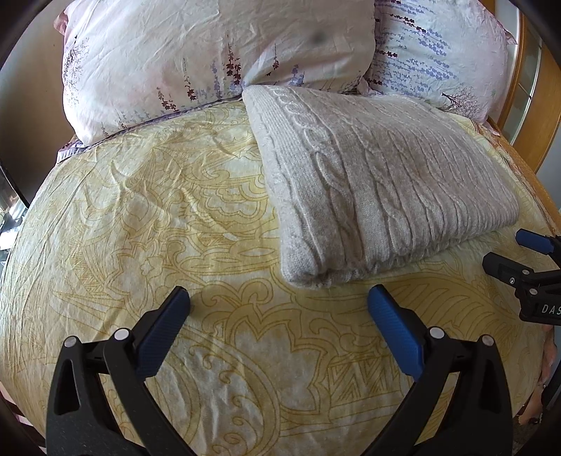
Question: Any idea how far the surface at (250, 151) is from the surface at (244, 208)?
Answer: around 6.9 centimeters

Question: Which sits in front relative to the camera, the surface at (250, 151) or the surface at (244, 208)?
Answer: the surface at (244, 208)

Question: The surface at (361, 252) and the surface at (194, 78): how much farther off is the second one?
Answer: around 11.6 centimeters

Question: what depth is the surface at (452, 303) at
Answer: around 10.3 centimeters

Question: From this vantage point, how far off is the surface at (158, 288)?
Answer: around 11.3 centimeters

